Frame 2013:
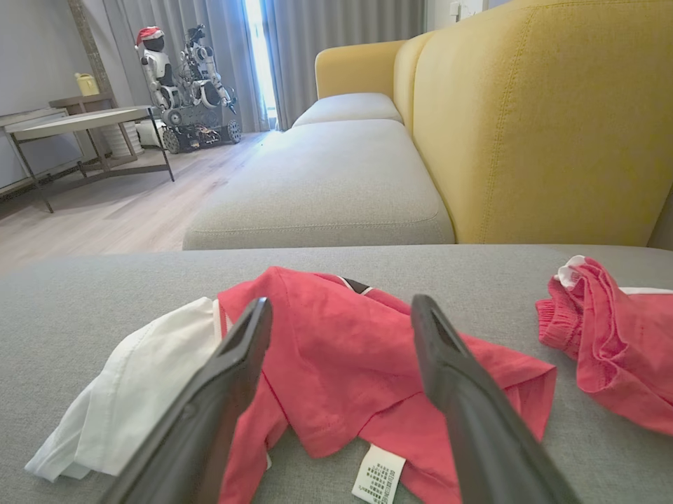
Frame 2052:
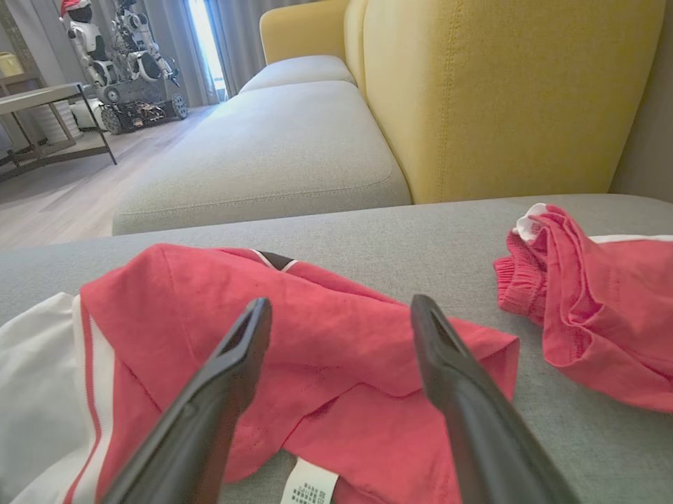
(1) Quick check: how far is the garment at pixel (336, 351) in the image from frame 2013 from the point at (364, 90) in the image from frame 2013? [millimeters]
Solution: 2844
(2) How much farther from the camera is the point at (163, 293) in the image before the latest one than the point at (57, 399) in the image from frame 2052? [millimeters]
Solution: 260
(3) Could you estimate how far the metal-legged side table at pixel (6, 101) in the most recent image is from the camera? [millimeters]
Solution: 1783
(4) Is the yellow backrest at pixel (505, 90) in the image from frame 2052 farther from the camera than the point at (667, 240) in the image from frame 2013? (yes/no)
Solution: no
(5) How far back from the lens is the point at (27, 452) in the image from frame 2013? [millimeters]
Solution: 243
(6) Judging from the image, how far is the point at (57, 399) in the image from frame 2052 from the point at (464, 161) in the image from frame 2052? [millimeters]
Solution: 542
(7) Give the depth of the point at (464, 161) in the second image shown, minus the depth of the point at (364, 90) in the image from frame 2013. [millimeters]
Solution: -2211
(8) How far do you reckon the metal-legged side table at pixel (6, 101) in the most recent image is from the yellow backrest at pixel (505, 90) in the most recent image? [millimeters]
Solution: 2413
